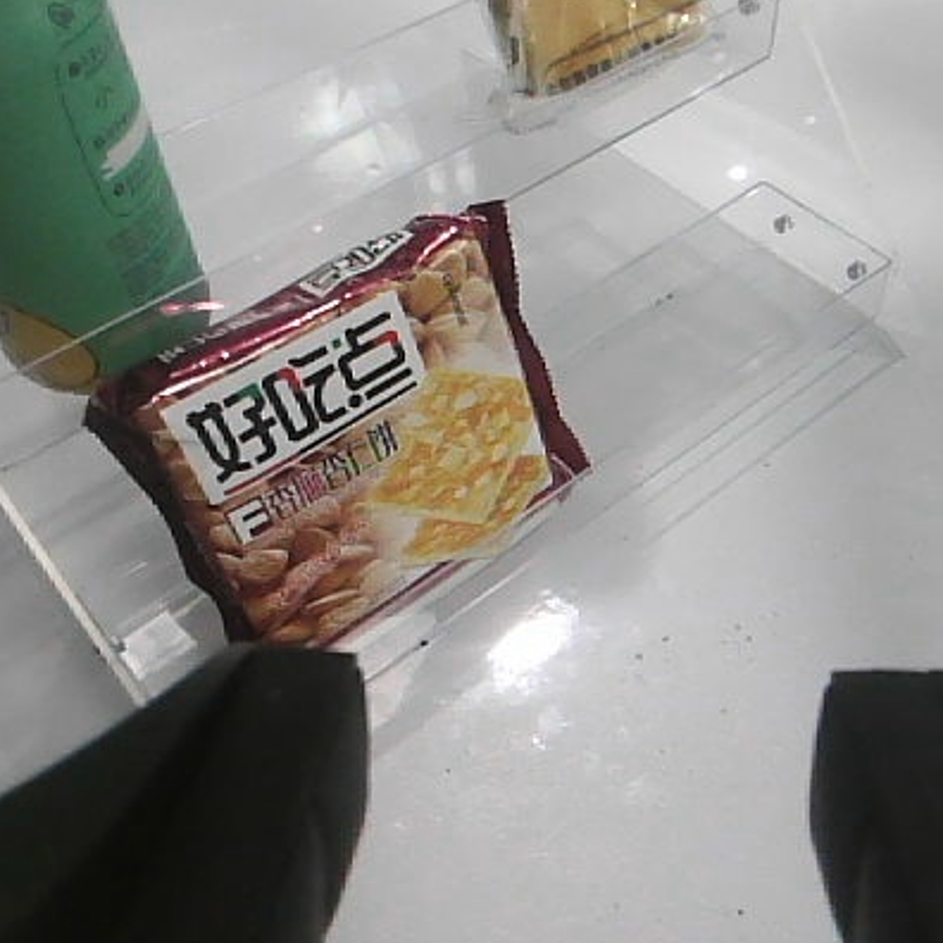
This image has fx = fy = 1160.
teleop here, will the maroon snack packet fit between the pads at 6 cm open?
no
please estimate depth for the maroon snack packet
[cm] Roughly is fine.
37 cm
